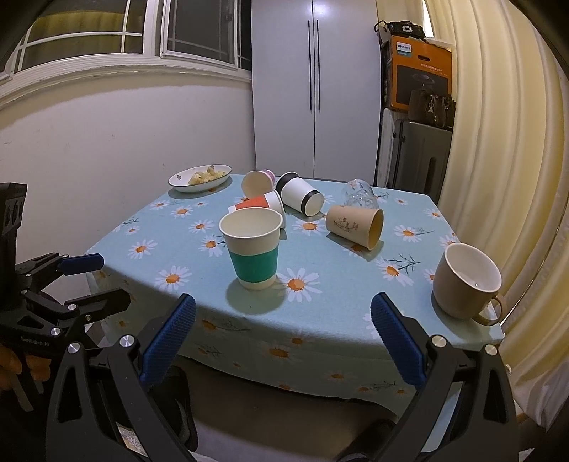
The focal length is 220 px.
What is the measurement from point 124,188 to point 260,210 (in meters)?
0.731

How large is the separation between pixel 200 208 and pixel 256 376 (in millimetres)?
396

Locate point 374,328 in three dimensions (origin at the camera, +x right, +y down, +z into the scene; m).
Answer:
(0.108, 0.108, 0.223)

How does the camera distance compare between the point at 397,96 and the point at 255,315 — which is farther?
the point at 397,96

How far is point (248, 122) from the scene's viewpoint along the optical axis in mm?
1611

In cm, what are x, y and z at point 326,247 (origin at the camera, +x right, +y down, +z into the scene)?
(7.5, 1.9, 36.0)

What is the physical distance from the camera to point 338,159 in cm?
161.9

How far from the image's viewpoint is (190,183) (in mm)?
608

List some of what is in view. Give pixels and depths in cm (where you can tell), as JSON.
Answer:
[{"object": "pink cup", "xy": [256, 182], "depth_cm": 49.9}, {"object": "tan cup", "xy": [355, 226], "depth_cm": 33.1}, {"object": "black-and-white cup", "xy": [299, 193], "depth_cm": 43.2}, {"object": "clear glass", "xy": [358, 193]}, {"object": "orange-banded cup", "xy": [261, 204]}, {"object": "green-banded paper cup", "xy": [253, 247], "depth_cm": 23.8}]

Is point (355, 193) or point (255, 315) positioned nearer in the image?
point (255, 315)

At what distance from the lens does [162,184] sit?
35.30 inches

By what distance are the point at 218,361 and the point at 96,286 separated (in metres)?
0.327

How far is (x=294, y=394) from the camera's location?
49.4 cm

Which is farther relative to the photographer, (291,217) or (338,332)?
(291,217)

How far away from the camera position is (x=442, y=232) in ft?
1.272

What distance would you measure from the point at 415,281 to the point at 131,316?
1.806 ft

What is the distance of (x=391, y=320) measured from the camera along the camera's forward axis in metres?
0.085

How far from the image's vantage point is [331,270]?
312mm
